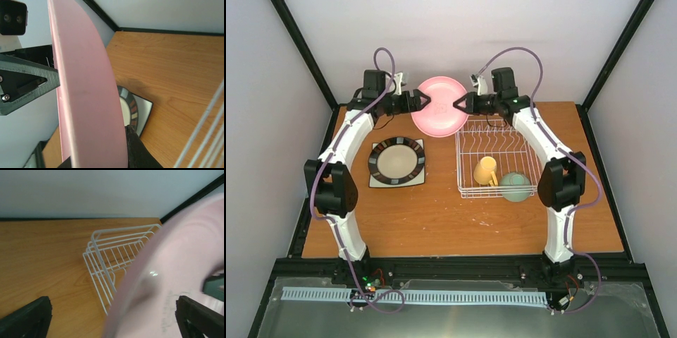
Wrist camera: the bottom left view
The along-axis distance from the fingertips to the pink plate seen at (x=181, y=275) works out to 3.2 cm.
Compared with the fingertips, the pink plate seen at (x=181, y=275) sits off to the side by 6.2 cm right.
